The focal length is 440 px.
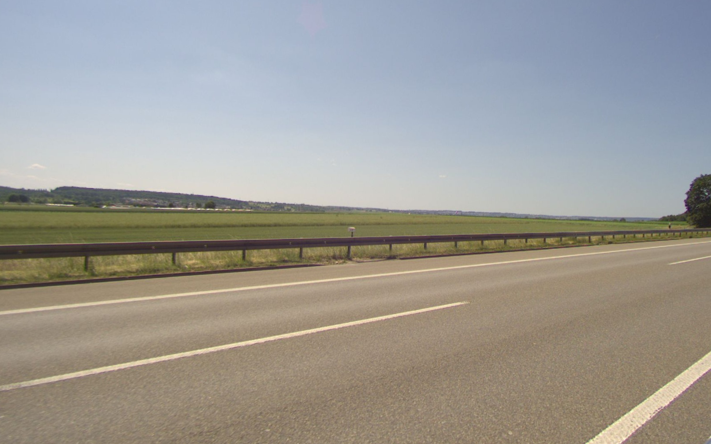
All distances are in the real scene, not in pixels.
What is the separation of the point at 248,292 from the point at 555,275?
8.10 meters

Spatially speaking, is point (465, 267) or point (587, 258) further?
point (587, 258)

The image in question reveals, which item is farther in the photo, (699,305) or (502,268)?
(502,268)

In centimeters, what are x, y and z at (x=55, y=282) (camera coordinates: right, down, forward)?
(-647, 127, 976)

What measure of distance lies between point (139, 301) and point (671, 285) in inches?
448

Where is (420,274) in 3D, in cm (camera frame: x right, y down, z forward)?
(179, 139, 1195)

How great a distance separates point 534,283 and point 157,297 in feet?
27.1

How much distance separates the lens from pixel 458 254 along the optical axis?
717 inches

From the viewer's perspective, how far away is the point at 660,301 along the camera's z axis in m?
8.07

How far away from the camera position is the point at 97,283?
401 inches

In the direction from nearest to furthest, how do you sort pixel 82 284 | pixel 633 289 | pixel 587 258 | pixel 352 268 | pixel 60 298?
pixel 60 298 → pixel 633 289 → pixel 82 284 → pixel 352 268 → pixel 587 258

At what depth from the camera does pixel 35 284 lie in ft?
31.3

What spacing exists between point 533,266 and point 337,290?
7.87 metres

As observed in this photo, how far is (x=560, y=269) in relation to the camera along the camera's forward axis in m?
13.4

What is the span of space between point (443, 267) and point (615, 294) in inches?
213

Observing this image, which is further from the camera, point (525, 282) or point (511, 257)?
point (511, 257)

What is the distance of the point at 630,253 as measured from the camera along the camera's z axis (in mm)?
19931

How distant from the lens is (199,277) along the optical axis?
11318 mm

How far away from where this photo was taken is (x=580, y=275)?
38.6ft

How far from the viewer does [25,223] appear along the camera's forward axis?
55573mm

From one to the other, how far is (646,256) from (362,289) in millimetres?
14951

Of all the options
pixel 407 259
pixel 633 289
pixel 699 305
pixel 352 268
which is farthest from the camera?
pixel 407 259

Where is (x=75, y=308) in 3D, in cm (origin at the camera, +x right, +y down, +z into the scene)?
(-455, 135, 734)
